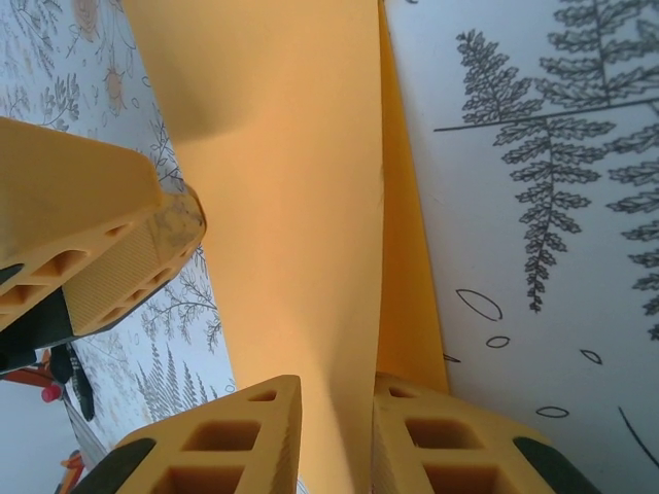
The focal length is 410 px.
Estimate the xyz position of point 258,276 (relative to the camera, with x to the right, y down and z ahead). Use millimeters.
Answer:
(-23, 10, 131)

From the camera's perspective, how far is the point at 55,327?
0.468ft

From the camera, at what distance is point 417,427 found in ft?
0.24

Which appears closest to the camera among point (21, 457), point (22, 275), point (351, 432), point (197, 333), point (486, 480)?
point (486, 480)

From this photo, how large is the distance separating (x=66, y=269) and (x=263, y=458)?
7.4 centimetres

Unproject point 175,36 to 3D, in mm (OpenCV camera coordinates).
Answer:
(-49, -67, 128)

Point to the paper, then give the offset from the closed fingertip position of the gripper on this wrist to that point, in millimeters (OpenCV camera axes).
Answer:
[279,185], offset (-15, -51, 19)

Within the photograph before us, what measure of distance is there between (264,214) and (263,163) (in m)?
0.01

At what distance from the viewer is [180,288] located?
0.18m

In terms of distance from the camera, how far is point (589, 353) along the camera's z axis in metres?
0.07

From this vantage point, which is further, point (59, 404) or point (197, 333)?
point (59, 404)

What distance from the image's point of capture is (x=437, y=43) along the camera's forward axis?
0.234 ft

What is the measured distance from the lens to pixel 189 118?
135mm

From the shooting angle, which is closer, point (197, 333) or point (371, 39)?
point (371, 39)

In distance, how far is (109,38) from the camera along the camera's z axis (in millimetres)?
163

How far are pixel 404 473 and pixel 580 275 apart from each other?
42mm

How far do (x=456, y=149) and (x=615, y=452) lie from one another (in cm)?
5.9

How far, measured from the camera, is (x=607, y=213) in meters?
0.06
